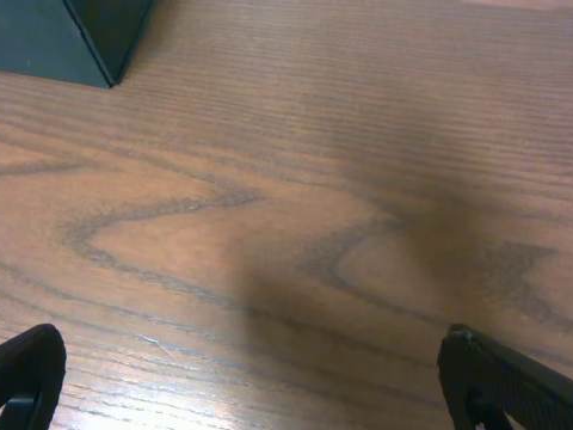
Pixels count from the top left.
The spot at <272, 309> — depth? Roughly 0.202 metres.
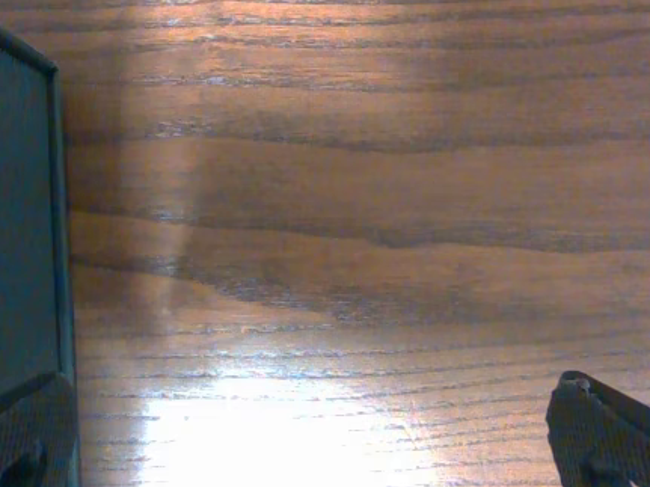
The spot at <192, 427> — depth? Roughly 0.135 metres.
